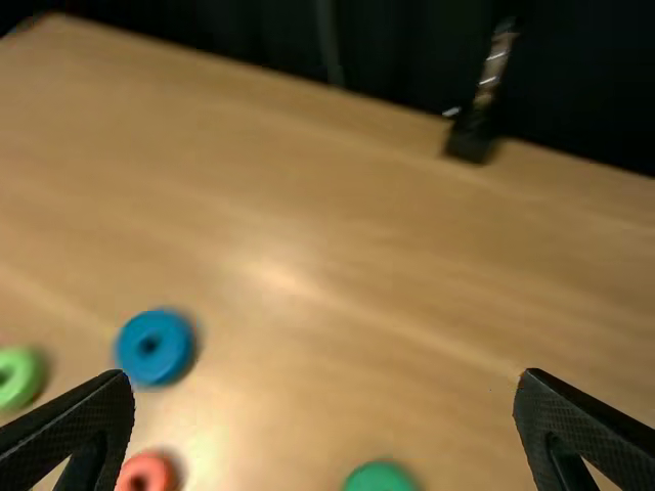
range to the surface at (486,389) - 30.9 centimeters
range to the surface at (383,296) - 35.0 centimeters
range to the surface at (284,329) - 34.5 centimeters
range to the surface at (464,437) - 29.6 centimeters
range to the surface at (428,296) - 34.6 centimeters
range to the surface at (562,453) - 7.9 centimeters
